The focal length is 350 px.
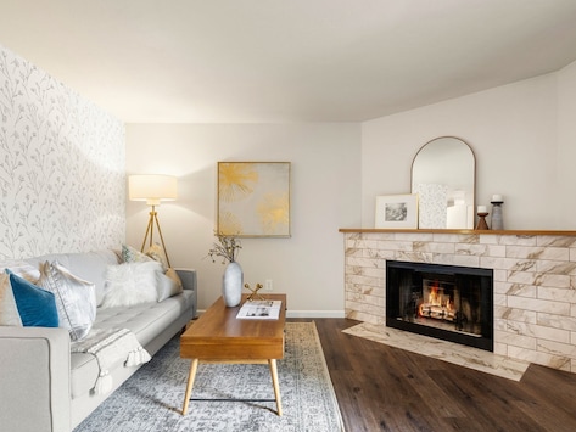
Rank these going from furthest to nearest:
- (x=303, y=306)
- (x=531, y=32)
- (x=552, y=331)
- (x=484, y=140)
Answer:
(x=303, y=306), (x=484, y=140), (x=552, y=331), (x=531, y=32)

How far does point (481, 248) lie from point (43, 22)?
3.69 m

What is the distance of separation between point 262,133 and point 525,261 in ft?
9.61

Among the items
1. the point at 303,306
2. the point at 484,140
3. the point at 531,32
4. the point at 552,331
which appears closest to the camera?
the point at 531,32

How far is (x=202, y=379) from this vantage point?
2.43m

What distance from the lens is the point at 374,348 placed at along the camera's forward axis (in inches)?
122

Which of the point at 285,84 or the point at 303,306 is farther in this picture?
the point at 303,306

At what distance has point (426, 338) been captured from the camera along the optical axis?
11.0 feet

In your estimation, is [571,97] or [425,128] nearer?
[571,97]

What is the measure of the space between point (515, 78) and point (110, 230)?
4.23 metres

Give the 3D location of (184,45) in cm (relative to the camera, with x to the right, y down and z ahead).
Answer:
(-71, -116, 242)

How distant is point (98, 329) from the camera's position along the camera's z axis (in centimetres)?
224

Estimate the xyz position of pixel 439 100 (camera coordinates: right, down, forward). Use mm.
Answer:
(1513, -1153, 3564)

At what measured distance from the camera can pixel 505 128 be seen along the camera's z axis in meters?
3.21

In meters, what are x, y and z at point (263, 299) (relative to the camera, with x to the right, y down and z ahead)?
(-0.21, 0.72, 2.94)

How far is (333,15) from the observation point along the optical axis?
81.9 inches

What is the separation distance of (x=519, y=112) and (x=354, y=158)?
1632mm

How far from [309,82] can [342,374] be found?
2379 mm

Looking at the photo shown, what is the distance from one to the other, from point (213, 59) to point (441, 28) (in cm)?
155

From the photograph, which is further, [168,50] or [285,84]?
[285,84]

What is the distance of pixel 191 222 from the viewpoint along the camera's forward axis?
414cm

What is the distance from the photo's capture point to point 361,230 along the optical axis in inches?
154

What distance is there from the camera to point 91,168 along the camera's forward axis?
11.5ft
